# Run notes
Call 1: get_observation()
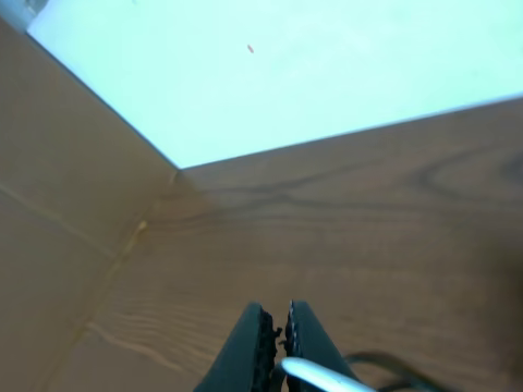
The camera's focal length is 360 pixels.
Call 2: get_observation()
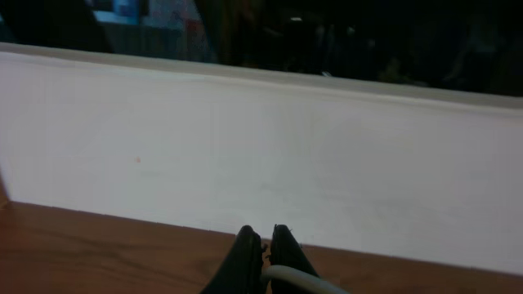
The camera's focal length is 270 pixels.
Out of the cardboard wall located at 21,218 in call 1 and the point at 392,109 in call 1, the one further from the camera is the cardboard wall located at 21,218 in call 1.
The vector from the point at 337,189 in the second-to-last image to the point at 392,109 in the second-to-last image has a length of 0.121m.
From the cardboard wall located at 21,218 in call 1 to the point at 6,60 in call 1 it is 0.241m.
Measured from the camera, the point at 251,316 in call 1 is 0.081m away.
